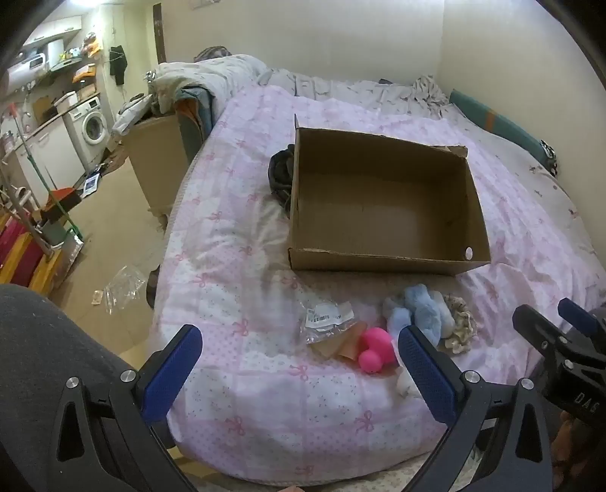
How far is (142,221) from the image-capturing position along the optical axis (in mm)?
1091

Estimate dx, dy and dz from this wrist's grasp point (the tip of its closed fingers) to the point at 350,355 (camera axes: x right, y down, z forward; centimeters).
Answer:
(5.2, 6.7, 9.4)

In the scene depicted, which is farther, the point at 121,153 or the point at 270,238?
the point at 121,153

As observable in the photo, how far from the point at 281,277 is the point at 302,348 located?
0.097 meters

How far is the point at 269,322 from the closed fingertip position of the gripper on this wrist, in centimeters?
14.1

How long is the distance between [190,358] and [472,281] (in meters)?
0.366

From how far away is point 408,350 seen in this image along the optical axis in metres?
0.095

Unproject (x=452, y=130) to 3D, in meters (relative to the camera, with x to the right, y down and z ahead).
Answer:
(0.676, -0.564, 0.759)

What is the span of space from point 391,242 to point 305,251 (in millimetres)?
169

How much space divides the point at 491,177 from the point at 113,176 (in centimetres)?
250.4

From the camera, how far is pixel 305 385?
0.205 meters

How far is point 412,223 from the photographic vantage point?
348 millimetres

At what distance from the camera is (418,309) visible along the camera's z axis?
0.737 ft

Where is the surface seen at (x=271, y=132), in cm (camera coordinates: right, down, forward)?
(-8.1, -34.4, 57.5)

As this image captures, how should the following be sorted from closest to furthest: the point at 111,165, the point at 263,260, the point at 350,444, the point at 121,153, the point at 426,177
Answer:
the point at 350,444
the point at 263,260
the point at 426,177
the point at 111,165
the point at 121,153

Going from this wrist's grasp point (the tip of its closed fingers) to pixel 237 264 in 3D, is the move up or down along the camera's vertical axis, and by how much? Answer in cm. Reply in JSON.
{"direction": "up", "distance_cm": 2.5}

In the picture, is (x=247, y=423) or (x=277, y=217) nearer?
(x=247, y=423)

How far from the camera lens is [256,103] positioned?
63.8 cm

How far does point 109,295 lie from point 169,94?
2.965ft

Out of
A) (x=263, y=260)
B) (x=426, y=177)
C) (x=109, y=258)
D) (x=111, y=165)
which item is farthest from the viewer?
(x=111, y=165)

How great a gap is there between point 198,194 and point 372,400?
43.1cm

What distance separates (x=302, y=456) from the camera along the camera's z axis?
0.525 ft

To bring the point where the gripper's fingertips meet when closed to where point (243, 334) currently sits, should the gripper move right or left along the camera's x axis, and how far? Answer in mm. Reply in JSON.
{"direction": "left", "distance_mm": 64}

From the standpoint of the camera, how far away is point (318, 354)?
0.240 metres

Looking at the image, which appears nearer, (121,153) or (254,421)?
(254,421)

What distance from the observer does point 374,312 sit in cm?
27.2

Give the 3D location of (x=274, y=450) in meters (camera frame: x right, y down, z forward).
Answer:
(-0.024, 0.180, 0.161)
